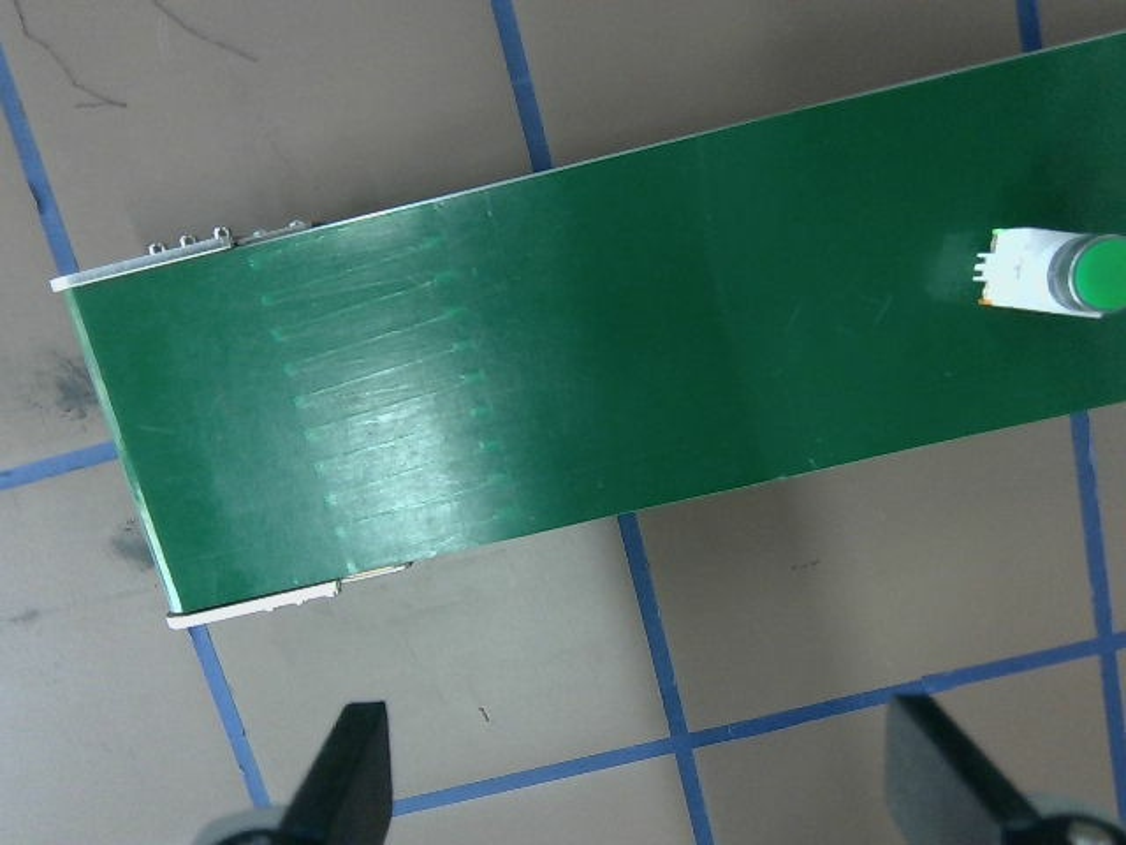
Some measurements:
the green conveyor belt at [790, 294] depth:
344 millimetres
